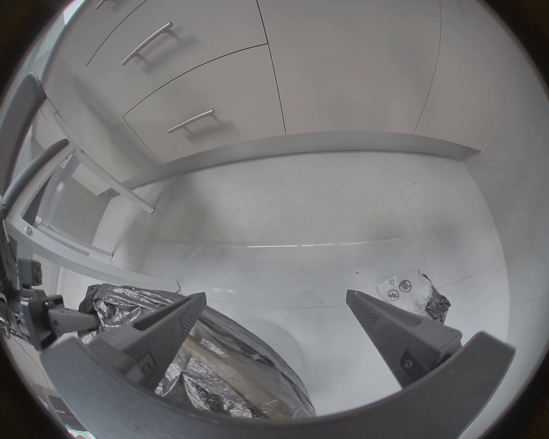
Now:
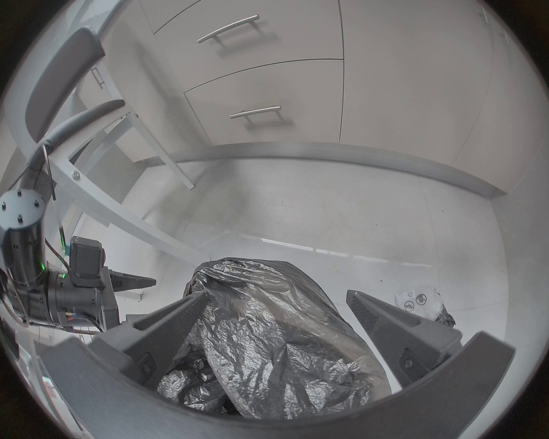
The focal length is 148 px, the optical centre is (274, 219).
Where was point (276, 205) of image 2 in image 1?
[233, 214]
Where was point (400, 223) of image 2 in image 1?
[368, 205]
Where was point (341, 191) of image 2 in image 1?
[299, 184]
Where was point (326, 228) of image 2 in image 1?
[288, 227]
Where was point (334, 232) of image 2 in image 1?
[296, 230]
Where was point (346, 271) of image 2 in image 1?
[316, 270]
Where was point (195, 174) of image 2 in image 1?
[154, 196]
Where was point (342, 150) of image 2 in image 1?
[293, 141]
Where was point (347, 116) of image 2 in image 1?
[286, 104]
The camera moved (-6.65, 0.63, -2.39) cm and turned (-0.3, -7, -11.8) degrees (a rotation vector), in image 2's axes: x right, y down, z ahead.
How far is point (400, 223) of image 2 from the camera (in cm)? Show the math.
Same point in image 1: (368, 205)
Lens distortion: too large to triangulate
Depth ≈ 34.0 cm
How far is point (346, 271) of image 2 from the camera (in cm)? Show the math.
Same point in image 1: (316, 270)
Lens distortion: too large to triangulate
Depth ≈ 31.8 cm
